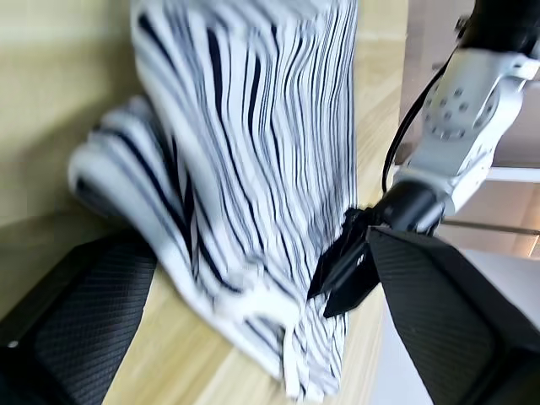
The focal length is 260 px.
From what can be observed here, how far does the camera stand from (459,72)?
0.673 ft

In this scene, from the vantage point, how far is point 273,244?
0.163 m

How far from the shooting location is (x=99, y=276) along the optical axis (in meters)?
0.068

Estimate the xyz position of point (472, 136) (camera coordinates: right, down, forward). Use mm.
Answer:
(163, -66, 206)

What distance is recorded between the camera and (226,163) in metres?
0.116

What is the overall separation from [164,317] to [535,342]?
0.115 m

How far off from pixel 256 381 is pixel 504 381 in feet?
0.549

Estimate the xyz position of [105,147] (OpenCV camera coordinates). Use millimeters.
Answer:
(-48, -21, 75)

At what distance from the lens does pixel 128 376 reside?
0.100 m

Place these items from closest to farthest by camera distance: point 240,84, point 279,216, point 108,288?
point 108,288 < point 240,84 < point 279,216

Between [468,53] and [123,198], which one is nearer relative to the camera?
[123,198]

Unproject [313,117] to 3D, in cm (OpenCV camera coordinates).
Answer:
(3.3, -7.5, 19.3)

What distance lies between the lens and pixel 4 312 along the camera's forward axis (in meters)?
0.066

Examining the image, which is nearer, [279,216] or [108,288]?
[108,288]

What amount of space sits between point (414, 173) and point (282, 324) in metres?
0.180

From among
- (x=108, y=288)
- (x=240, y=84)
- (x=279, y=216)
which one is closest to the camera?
(x=108, y=288)

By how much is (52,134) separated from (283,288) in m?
0.144

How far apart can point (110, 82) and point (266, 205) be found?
0.297 feet

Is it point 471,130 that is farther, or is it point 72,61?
point 471,130

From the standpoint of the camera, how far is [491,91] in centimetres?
19.1

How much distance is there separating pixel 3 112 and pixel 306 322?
0.723 feet

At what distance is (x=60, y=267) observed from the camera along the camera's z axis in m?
0.065

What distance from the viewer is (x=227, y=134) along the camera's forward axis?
0.374ft
